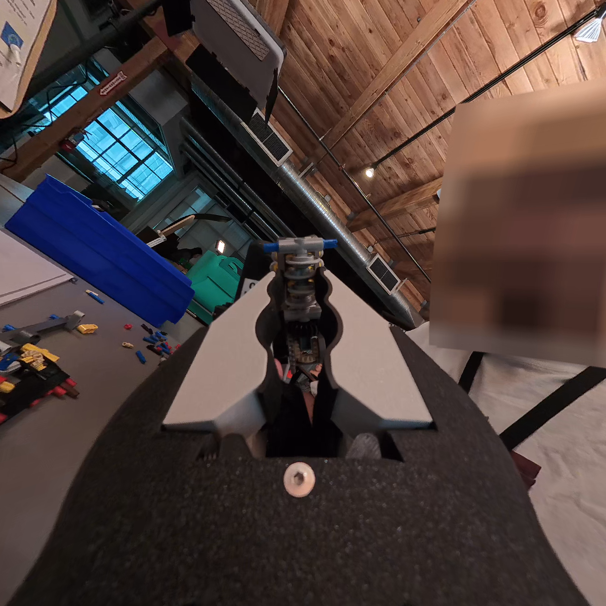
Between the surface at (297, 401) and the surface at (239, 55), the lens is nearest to the surface at (297, 401).
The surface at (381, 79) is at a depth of 218.0 cm.
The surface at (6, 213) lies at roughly 44.2 cm from the camera.
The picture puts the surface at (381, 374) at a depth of 7.7 cm.
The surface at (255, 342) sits 8.8 cm from the camera.
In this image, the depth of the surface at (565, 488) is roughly 21.3 cm.
